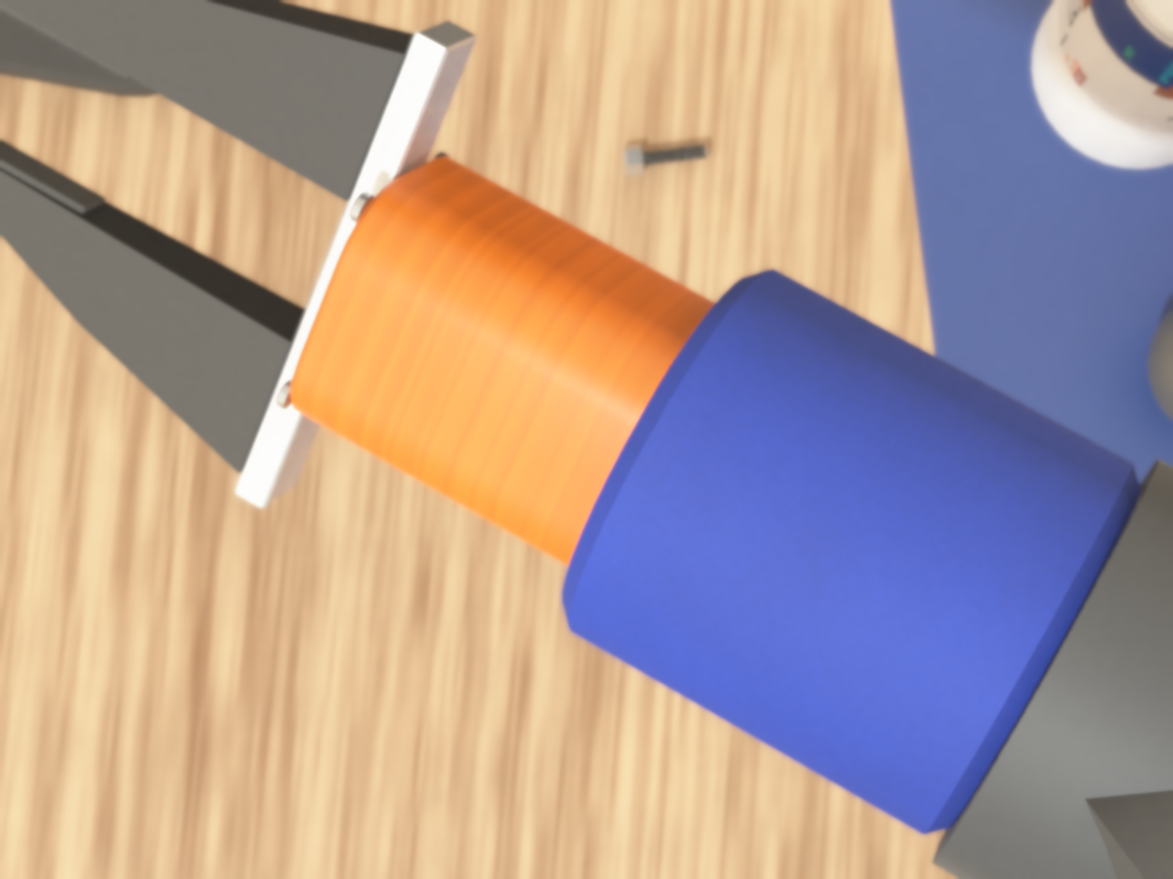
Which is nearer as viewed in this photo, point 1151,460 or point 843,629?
point 843,629

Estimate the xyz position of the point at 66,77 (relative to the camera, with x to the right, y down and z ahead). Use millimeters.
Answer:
(-147, -103, 713)

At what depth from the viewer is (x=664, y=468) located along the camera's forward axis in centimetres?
35.8

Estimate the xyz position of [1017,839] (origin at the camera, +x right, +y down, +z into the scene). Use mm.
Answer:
(61, 56, 354)

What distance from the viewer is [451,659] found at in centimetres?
70.1

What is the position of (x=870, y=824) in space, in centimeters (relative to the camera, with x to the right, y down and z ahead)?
(7.9, 10.7, 69.6)

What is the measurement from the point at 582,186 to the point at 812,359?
36.2 cm

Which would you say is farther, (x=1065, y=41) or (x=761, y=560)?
(x=1065, y=41)

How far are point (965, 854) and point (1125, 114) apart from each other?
1.170 ft

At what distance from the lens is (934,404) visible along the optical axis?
36.4 cm

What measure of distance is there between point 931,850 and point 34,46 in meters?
0.34

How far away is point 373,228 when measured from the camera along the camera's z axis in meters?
0.38

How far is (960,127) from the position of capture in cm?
72.2

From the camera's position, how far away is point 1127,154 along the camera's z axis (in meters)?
0.71

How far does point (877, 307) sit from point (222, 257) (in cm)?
18.7

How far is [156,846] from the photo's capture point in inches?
27.31

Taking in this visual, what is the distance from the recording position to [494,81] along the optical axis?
2.371 ft

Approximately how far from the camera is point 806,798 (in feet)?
2.29

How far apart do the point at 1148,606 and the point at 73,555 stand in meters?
0.42

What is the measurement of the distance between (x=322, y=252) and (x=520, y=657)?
12.8 centimetres

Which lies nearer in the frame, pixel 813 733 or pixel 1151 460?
pixel 813 733
